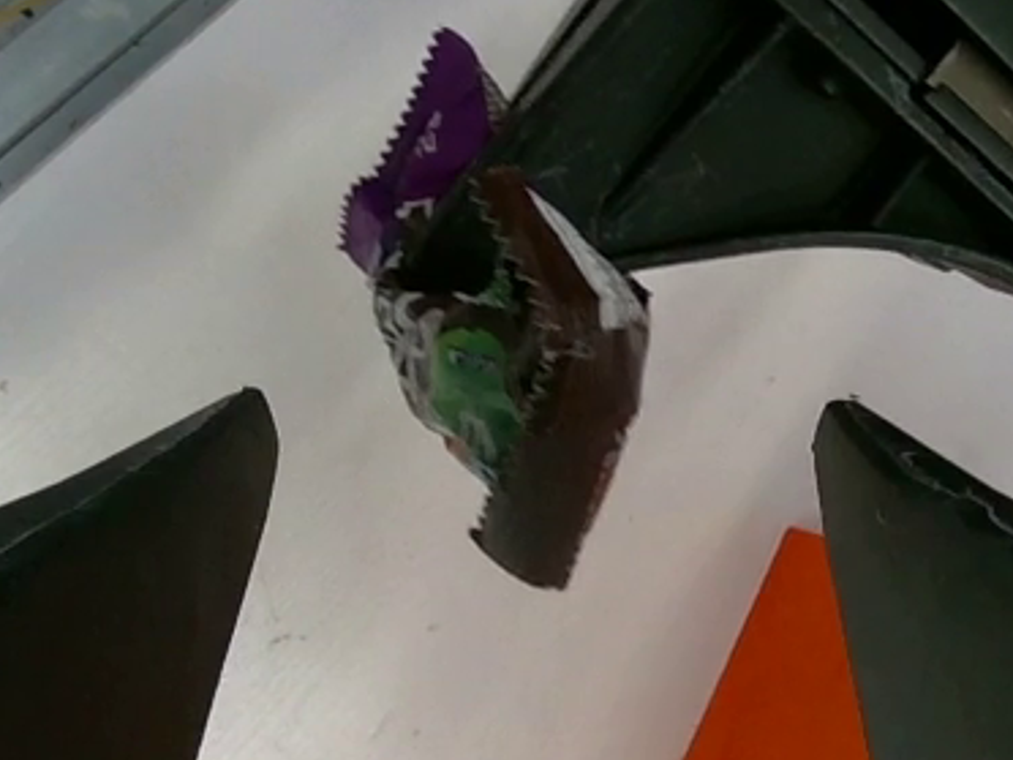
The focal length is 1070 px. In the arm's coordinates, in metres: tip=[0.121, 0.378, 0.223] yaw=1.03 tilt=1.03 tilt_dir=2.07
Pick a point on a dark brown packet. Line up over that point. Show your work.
Dark brown packet: at (540, 513)
Spot straight below the gripper: (541, 423)
Error right in the image ≈ -0.004 m
Error up in the image ≈ -0.011 m
Image right, in the arm's axes = (cos(yaw), sin(yaw)) = (cos(1.03), sin(1.03)) = (0.515, 0.857)
Image up, in the arm's axes = (-sin(yaw), cos(yaw)) = (-0.857, 0.515)
Move = error right × image right + error up × image up = -0.004 × (0.515, 0.857) + (-0.011) × (-0.857, 0.515) = (0.007, -0.009) m
Goal = tip + move = (0.121, 0.378) + (0.007, -0.009) = (0.128, 0.369) m
Distance to move = √(0.007² + (-0.009)²) = 0.011 m
Lined up already (within 0.02 m)? 0.011 < 0.02, so yes
